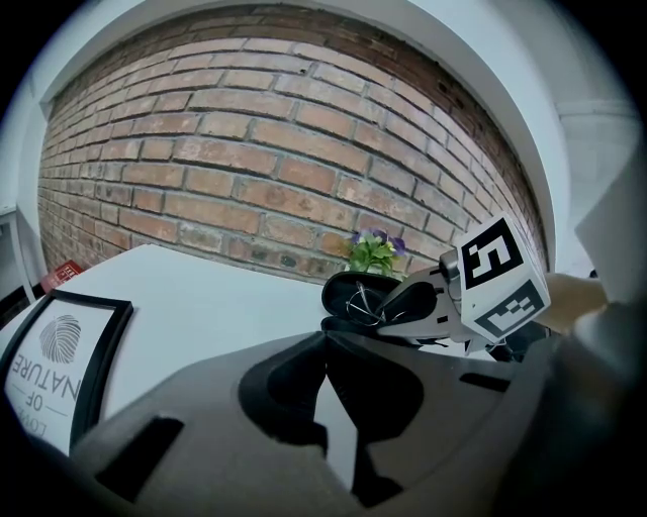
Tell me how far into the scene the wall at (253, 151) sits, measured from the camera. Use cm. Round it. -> It's roughly 24 centimetres from the lens.
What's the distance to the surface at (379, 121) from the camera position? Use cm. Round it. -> Somewhere near 25 centimetres.
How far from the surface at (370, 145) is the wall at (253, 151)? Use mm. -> It comes to 231 millimetres.
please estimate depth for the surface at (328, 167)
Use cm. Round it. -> Close to 27 centimetres.
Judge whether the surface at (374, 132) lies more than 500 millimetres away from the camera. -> nope
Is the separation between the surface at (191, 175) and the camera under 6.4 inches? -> nope
